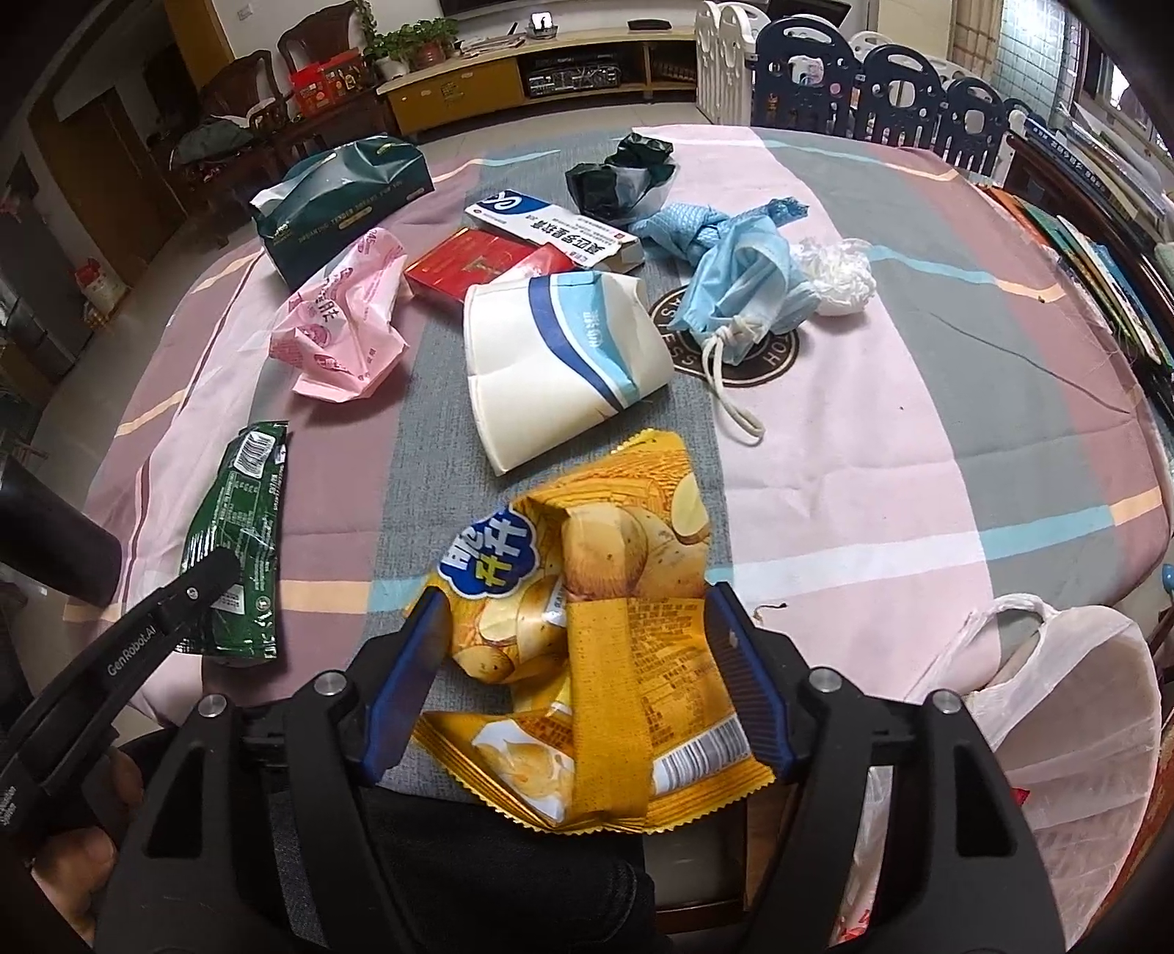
Q: To put a marker next to the flattened white paper cup on the side nearest the blue face mask, should it go on the right or left of the flattened white paper cup in the photo?
A: Right
Q: Does a leftward nudge carry the pink bag at <345, 323> toward the centre or away from the centre of the image?
A: Away from the centre
Q: A tray lid slides in from the camera's right side. Which is hidden last: the blue face mask or the flattened white paper cup?
A: The flattened white paper cup
Q: Does the pink bag at <345, 323> come before or after the image centre in a left-to-right scan?
A: Before
